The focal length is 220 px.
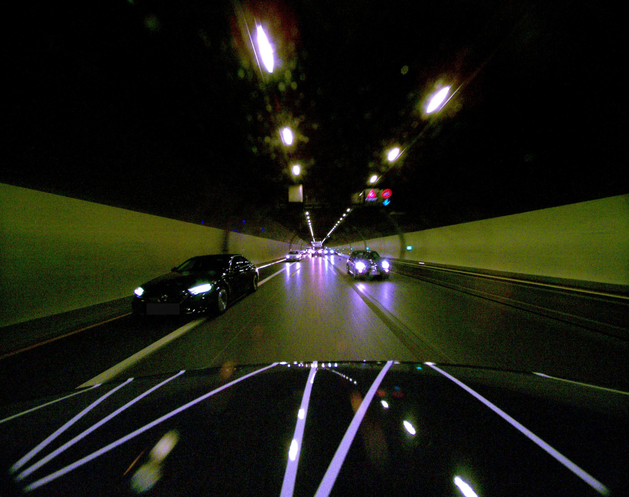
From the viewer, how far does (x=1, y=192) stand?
4.61m

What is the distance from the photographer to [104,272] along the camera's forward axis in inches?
272

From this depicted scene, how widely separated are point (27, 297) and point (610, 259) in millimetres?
16863

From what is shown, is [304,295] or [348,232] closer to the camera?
[304,295]

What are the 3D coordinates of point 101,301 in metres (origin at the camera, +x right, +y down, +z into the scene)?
(-6.37, 1.49, 6.56)

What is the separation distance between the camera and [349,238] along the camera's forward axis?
2537 inches

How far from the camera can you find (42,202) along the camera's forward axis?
5.29 metres

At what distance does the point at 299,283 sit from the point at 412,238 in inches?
665

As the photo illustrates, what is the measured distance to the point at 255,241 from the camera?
931 inches

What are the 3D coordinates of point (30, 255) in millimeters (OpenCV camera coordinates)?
(-6698, 108, 5196)

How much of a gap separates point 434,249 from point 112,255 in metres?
20.6

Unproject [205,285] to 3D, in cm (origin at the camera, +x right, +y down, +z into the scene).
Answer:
(-257, 82, 517)

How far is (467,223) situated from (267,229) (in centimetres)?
2003

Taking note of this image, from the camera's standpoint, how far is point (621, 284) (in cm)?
721

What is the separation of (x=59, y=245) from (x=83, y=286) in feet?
4.03

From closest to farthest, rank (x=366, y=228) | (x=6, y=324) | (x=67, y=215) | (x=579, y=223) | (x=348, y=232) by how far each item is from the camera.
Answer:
(x=6, y=324), (x=67, y=215), (x=579, y=223), (x=366, y=228), (x=348, y=232)

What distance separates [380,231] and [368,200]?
1496 cm

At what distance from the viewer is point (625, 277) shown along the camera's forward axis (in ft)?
23.4

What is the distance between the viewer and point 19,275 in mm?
4964

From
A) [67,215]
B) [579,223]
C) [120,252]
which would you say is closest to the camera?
[67,215]

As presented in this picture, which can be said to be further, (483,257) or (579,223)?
(483,257)

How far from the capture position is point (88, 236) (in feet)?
21.3
